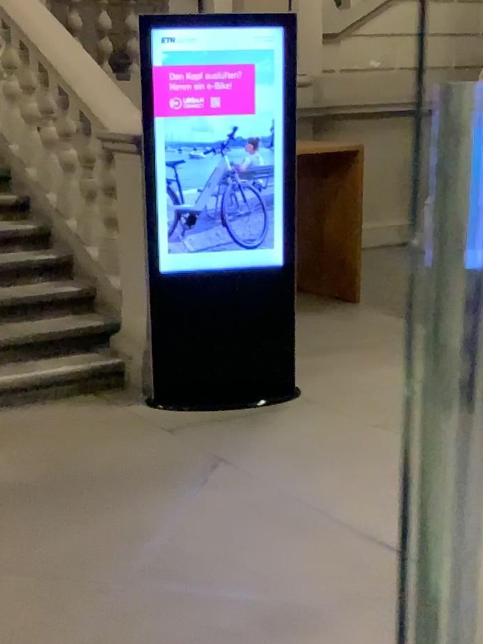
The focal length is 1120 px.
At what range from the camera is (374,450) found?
465 cm

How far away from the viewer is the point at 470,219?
946 mm

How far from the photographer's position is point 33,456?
15.4 ft

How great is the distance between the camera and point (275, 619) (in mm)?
3256

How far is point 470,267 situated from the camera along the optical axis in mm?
952

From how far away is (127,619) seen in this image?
3.26m

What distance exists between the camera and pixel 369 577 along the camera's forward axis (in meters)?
3.53
